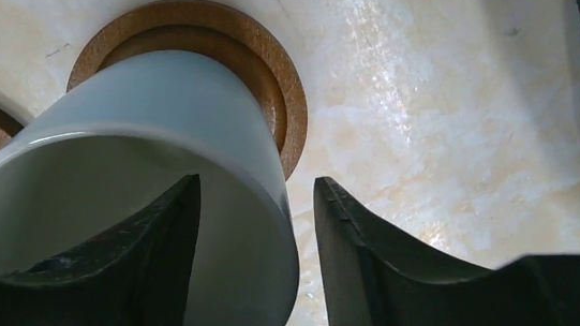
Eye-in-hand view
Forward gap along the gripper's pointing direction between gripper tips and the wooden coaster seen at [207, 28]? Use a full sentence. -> The approach depth from the fingertips to the wooden coaster seen at [207, 28] is about 2.5 inches.
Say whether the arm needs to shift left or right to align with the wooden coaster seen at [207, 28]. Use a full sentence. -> Relative to the gripper, the wooden coaster seen at [207, 28] is on the left.
